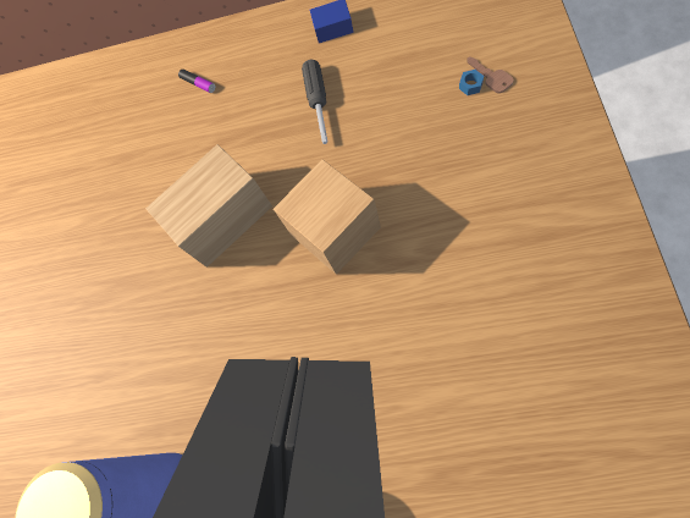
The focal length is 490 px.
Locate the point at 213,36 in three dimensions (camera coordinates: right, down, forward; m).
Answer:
(-0.146, -0.246, 0.535)

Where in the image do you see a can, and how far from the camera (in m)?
[93,495], 0.261 m

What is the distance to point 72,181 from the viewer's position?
50.0 cm

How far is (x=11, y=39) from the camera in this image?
0.789m

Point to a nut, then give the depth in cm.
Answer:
(470, 87), 44.9 cm

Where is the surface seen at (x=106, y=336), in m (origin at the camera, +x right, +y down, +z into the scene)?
(-0.217, 0.071, 0.436)

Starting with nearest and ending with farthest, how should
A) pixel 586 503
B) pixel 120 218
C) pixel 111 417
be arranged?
pixel 586 503
pixel 111 417
pixel 120 218

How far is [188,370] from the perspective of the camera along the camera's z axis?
1.358 ft

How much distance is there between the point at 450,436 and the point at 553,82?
0.323 m

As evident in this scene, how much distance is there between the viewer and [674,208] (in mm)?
1076

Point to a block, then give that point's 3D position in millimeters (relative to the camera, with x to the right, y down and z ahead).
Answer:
[329, 215], at (-12, -33, 377)

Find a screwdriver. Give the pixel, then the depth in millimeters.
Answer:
(315, 92), 466 millimeters

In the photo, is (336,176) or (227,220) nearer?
(336,176)

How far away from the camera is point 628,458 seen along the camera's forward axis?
344mm

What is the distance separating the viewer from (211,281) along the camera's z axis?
438 millimetres

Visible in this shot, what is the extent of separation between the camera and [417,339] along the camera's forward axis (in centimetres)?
39.3

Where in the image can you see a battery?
[196,81]

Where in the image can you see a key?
(492, 77)

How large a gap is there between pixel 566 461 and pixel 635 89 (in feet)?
3.693

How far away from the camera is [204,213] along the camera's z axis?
0.397 meters

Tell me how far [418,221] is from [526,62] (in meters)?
0.186

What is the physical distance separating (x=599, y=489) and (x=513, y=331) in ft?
0.388

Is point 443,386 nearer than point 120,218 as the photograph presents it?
Yes
